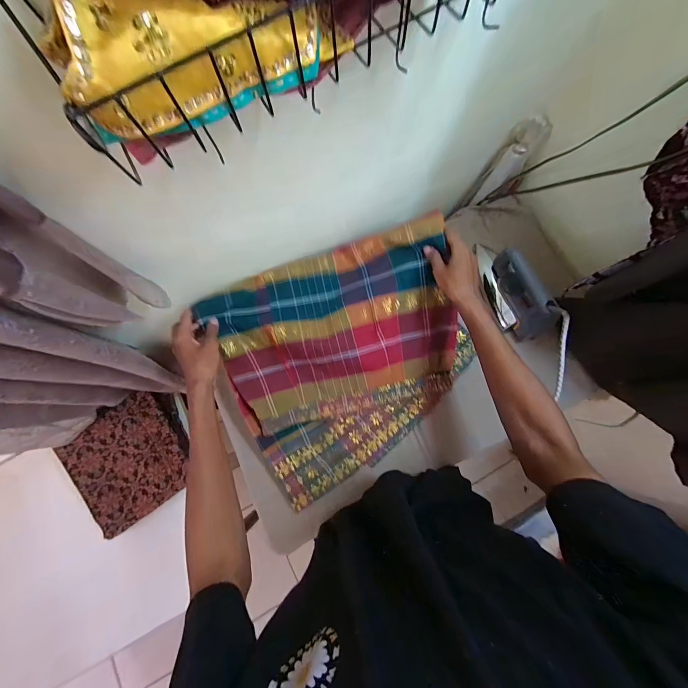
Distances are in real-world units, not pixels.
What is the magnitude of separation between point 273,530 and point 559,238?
81.8 centimetres

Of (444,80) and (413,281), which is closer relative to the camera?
(444,80)

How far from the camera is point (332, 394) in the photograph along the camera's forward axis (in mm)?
562

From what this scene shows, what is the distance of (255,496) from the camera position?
0.570m

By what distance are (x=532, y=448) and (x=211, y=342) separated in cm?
49.1

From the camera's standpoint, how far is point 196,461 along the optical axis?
1.293ft

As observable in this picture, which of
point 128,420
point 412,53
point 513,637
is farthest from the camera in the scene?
point 128,420

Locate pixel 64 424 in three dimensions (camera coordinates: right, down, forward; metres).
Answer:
(-0.591, 0.169, 0.625)

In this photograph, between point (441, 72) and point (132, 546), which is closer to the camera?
point (441, 72)

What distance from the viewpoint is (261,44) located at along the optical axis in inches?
6.85

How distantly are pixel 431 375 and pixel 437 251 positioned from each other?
232mm

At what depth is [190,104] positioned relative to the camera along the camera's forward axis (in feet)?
0.601

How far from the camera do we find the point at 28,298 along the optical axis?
29.1cm

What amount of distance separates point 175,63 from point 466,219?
631 mm

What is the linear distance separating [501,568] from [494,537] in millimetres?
36

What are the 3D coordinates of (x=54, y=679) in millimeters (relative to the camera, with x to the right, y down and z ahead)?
(-724, 838, 738)

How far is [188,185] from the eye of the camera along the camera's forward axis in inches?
14.48

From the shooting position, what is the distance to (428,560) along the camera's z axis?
1.442 feet

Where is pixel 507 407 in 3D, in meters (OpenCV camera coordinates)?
(0.226, 0.088, 0.408)

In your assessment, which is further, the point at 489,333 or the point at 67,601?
the point at 67,601

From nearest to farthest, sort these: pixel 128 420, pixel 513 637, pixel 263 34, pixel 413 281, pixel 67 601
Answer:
pixel 263 34 → pixel 513 637 → pixel 413 281 → pixel 128 420 → pixel 67 601

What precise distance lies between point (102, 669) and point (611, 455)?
2.091m

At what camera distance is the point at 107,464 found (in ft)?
2.142
